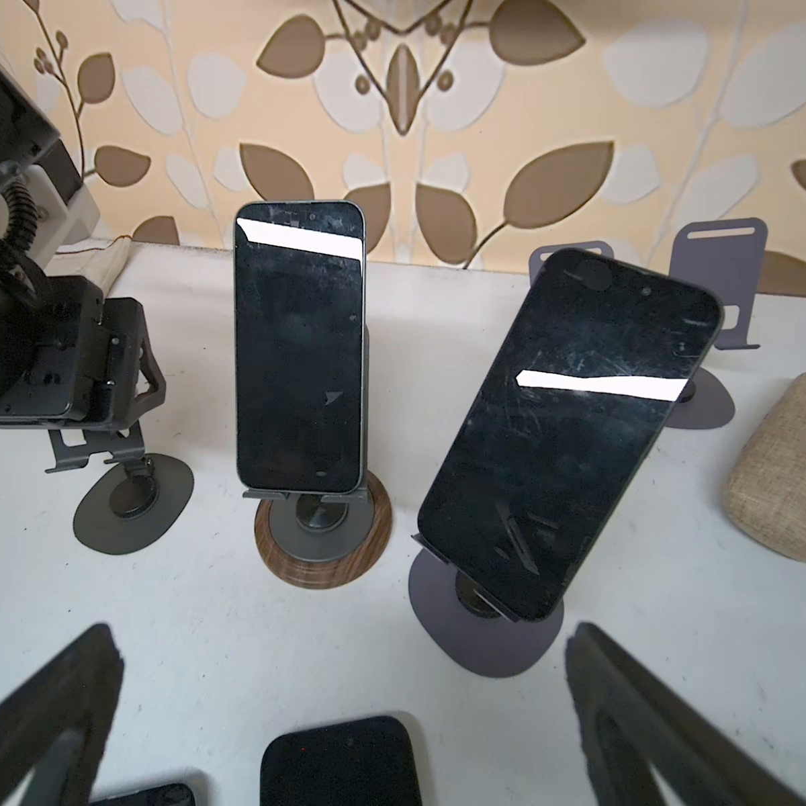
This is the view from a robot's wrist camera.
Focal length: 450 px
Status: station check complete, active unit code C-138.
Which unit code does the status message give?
The status message gives the unit code C-138.

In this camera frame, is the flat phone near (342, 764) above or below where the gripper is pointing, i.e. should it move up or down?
down

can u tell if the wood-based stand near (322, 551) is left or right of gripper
left

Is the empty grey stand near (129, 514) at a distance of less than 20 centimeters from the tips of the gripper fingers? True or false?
false

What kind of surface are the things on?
A white, slightly marked tabletop.

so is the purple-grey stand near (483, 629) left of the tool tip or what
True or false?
false

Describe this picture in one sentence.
Two dark-screened phones rest on stands in front of a leaf-patterned wall, with other stands and dark devices around them.

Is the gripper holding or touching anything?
No, the gripper is open and nothing is between its fingers.

